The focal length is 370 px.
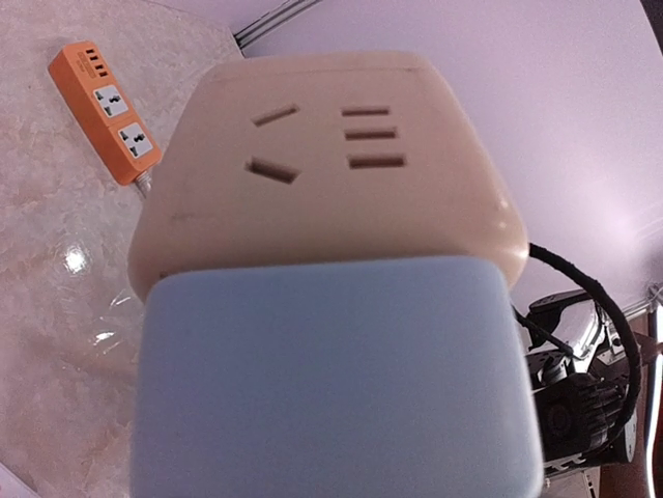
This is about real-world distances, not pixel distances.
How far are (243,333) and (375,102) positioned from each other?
0.178ft

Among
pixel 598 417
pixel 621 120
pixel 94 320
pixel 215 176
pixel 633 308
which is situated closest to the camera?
pixel 215 176

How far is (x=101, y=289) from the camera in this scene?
0.26m

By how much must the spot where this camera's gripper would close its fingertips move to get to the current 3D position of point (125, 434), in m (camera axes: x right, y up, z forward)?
(-0.164, -0.095, 0.138)

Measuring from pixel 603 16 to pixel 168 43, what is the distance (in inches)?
35.05

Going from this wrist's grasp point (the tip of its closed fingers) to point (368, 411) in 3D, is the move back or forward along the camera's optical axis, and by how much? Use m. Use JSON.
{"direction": "back", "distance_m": 0.053}

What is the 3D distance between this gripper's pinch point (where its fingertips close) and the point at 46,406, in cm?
22.5

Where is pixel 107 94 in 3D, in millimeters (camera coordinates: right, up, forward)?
(-220, 151, 289)

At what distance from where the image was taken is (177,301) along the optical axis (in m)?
0.05

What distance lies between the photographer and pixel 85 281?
251 millimetres

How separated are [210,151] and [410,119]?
4.0cm

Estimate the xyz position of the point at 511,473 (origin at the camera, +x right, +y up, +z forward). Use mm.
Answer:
(22, -27, 35)

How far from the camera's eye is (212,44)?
58.9 cm

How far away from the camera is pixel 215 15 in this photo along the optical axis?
60.4 cm

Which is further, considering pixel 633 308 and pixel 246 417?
pixel 633 308

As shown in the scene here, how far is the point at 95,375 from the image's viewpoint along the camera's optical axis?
23.1 centimetres

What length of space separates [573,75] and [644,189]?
1.076 ft

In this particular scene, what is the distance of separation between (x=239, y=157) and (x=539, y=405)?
163mm

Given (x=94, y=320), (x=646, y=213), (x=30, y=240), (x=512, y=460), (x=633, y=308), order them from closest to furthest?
(x=512, y=460) < (x=30, y=240) < (x=94, y=320) < (x=646, y=213) < (x=633, y=308)

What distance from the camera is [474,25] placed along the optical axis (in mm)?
644

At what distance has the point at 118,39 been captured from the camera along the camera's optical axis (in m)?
0.36

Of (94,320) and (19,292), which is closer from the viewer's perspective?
(19,292)

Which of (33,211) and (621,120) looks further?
(621,120)

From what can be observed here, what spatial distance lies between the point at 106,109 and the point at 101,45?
0.440 feet

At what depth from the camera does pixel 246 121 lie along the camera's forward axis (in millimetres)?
70

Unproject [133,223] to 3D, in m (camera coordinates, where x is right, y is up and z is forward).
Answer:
(-0.193, 0.025, 0.319)

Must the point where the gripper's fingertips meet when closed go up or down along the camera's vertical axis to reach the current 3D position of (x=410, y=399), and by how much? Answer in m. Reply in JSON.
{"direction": "up", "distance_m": 0.032}
